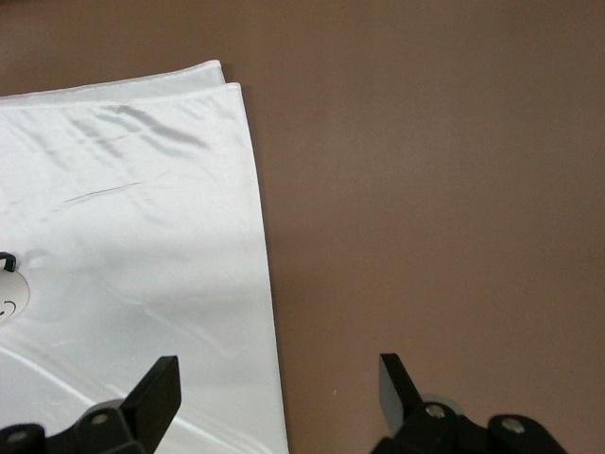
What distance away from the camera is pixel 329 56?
0.571 m

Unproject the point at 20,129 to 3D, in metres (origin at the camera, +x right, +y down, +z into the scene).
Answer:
(-0.463, -0.162, 0.590)

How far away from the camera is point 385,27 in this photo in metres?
0.564

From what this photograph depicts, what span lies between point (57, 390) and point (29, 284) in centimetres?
19.3

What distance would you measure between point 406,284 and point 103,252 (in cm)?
51.0

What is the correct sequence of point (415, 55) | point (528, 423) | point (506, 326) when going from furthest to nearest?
point (506, 326) > point (415, 55) > point (528, 423)

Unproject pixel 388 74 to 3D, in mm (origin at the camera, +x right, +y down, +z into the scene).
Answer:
(131, -242, 572)

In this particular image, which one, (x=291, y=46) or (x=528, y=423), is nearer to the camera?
(x=528, y=423)

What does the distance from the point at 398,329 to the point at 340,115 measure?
36.5 centimetres

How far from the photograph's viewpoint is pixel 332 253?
23.76 inches

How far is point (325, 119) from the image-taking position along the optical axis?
1.906 feet

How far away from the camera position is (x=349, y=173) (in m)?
0.589

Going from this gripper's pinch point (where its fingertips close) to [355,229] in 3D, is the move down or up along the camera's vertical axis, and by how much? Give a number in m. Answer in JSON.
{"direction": "up", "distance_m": 0.058}

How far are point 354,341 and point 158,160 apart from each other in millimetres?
442

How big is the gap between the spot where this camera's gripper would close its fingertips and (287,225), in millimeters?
442

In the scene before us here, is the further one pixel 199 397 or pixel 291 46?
pixel 199 397

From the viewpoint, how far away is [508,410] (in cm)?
62.5

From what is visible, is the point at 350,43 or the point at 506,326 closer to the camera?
the point at 350,43

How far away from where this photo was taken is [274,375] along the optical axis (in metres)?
0.626

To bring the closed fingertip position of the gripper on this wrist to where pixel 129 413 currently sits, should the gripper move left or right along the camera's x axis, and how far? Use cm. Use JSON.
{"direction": "left", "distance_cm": 4.4}

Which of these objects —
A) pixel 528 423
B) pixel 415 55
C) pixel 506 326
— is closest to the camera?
pixel 528 423

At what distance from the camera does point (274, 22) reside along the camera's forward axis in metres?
0.567

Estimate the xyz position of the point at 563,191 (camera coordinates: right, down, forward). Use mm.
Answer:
(418, -60, 584)

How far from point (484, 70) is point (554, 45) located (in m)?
0.112

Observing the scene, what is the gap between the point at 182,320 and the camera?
0.620 metres

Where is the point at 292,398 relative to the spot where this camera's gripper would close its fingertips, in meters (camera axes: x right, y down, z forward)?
(-0.010, 0.236, 0.469)

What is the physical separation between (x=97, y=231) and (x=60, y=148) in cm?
14.5
